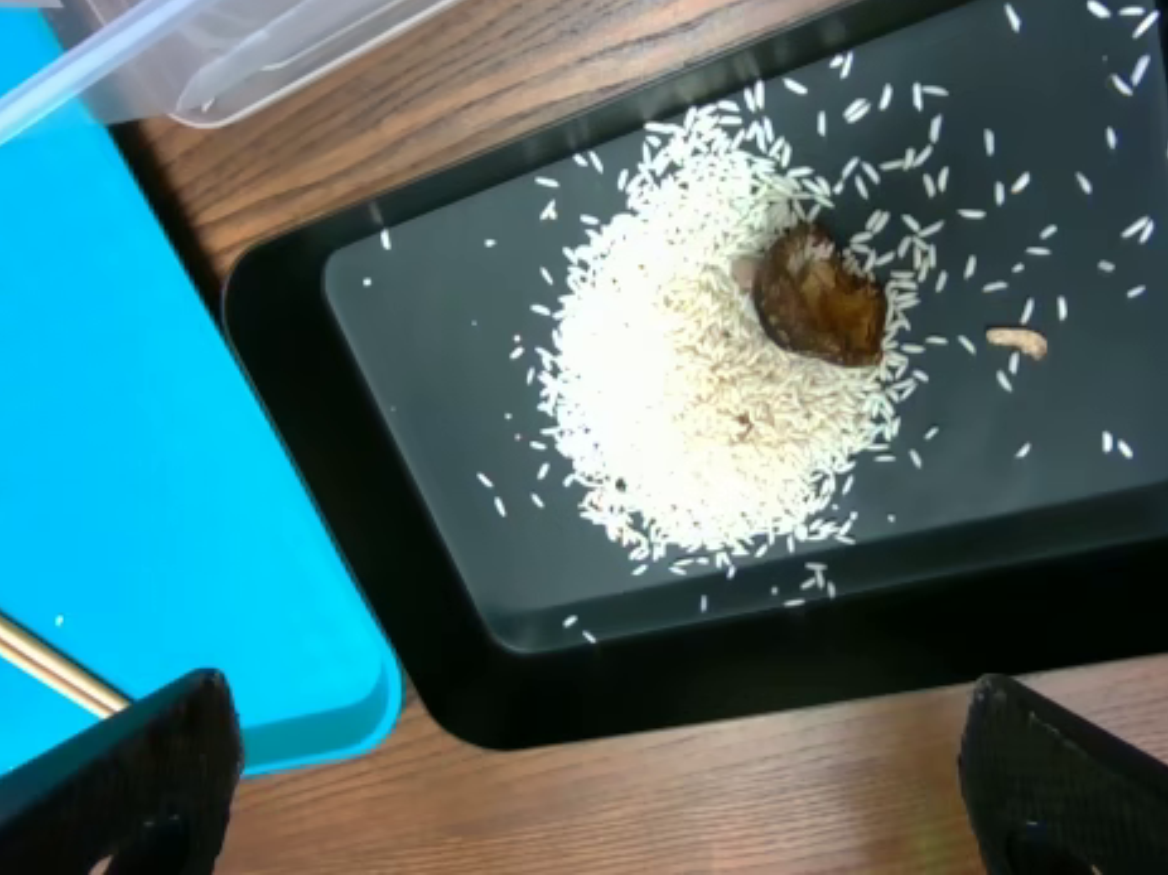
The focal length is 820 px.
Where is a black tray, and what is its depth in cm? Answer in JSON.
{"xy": [1065, 558], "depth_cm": 25.6}
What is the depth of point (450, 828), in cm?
36.8
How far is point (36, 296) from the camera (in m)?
0.297
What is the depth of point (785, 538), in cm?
27.5
